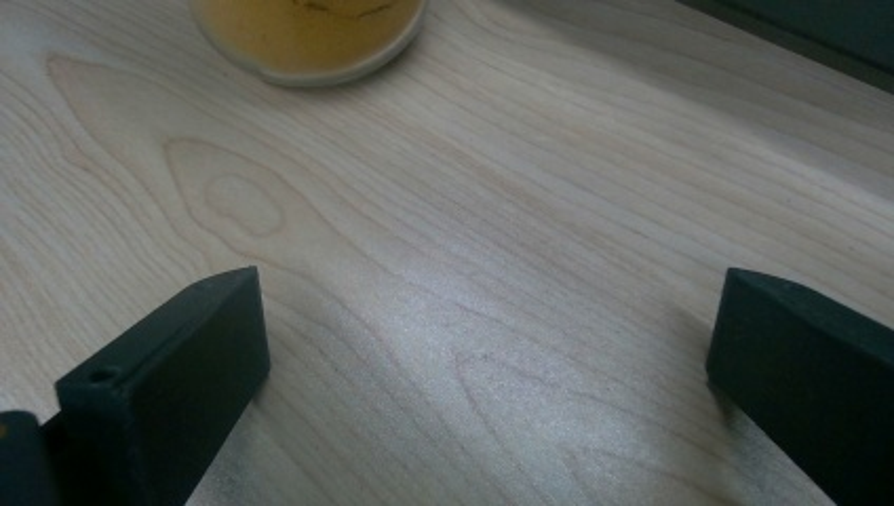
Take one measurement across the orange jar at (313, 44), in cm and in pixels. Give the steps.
Physical size ≈ 5.0 cm
Edges: (211, 44), (410, 44)
Apparent size = 410 - 211 = 199 px
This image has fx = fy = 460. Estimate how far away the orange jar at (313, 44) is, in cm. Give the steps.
Depth = focal length · physical size / apparent size = 460 · 5.0 / 199 = 11.6 cm
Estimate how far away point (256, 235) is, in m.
0.107
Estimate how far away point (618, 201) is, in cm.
11.0
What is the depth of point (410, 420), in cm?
8.8
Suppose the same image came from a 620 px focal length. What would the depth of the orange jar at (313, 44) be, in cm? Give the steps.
Depth = focal length · physical size / apparent size = 620 · 5.0 / 199 = 15.6 cm
